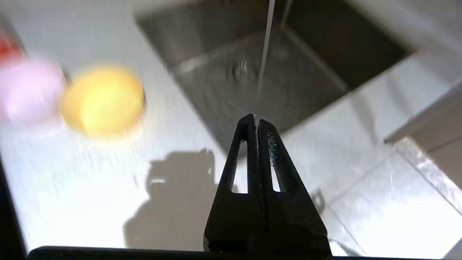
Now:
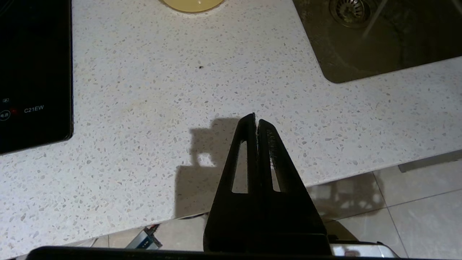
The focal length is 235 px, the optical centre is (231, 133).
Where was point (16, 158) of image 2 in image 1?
out of view
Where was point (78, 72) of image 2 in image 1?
[28, 219]
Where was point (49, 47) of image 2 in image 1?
out of view
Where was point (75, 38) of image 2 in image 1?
[17, 187]
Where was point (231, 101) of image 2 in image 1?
[171, 203]
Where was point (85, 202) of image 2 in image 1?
out of view
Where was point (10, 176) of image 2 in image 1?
out of view
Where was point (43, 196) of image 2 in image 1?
out of view
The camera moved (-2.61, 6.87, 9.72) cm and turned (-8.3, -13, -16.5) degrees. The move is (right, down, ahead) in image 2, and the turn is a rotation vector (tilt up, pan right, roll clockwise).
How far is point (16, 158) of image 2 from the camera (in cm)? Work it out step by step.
Match in image 1: out of view, so can't triangulate
Depth by eye ≈ 25.3 cm
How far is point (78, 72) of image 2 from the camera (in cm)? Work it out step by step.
Match in image 1: (28, 219)
Lens distortion: small
Corrected for the turn = (28, 219) rotated by (8.3, 13, 16.5) degrees = (102, 129)
Parallax in y = 129 - 72 = 57 px
Pixels from centre = 129 - 133 = -4 px
Depth = (focal length * move down - pixels from centre * move ahead) / parallax = (235 * 6.87 - (-4) * 9.72) / 57 = (1614.45 - (-38.88)) / 57 = 1653.33 / 57 = 29.0 cm
